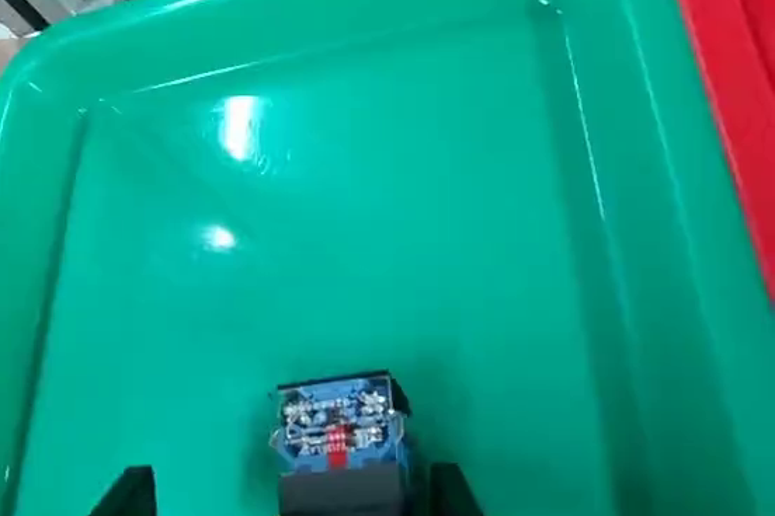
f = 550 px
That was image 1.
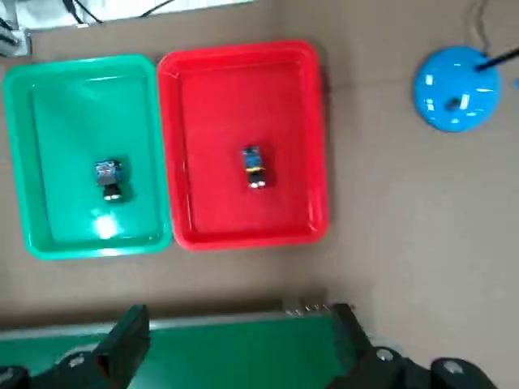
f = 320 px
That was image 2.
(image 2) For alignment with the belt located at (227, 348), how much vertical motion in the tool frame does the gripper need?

Go 23.4cm down.

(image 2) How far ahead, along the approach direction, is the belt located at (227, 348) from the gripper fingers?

Approx. 32.7cm.

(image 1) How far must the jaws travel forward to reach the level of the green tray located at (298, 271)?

4.7cm or so.

